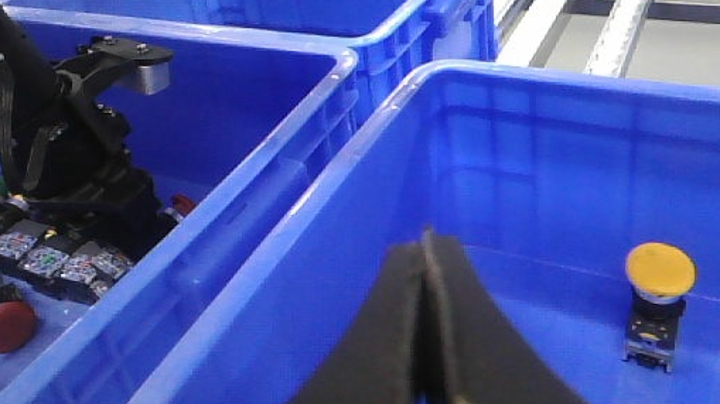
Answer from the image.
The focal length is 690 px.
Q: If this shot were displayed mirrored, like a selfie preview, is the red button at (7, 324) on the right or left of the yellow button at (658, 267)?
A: Right.
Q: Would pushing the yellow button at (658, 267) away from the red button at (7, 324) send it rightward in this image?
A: Yes.
